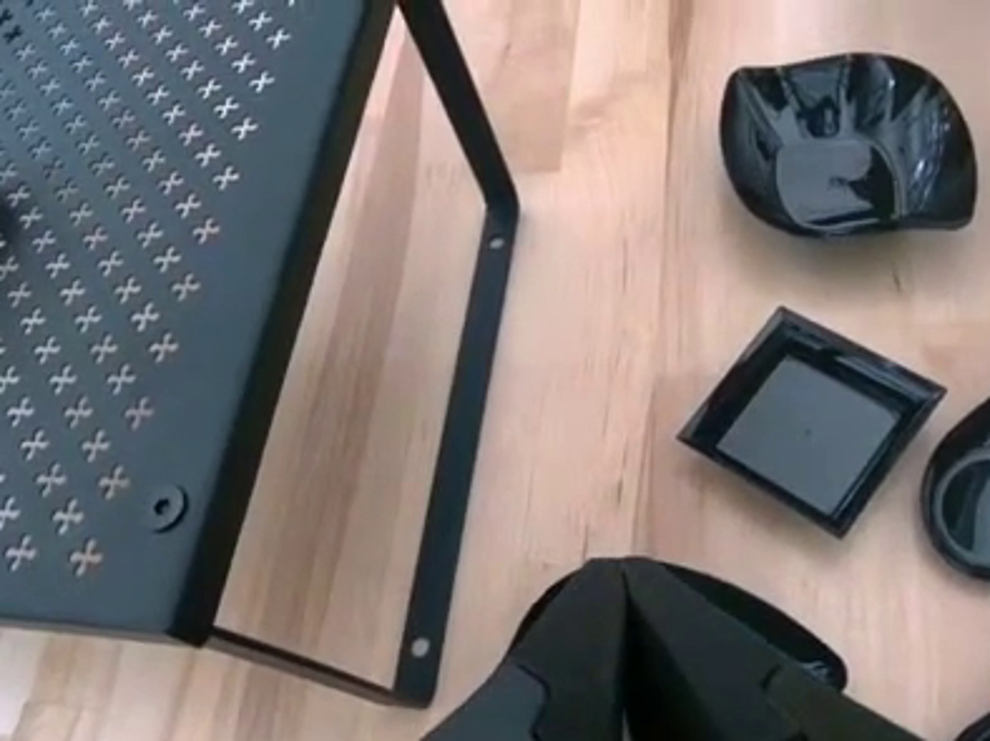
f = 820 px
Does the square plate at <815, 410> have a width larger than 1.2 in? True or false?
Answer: True.
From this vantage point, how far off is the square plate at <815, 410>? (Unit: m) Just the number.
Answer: 0.276
